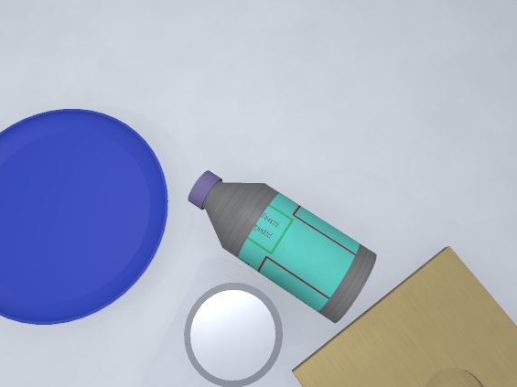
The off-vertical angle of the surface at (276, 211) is 67°.
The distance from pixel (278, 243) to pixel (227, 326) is 0.095 m.
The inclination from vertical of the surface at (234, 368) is 90°.
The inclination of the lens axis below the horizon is 77°.
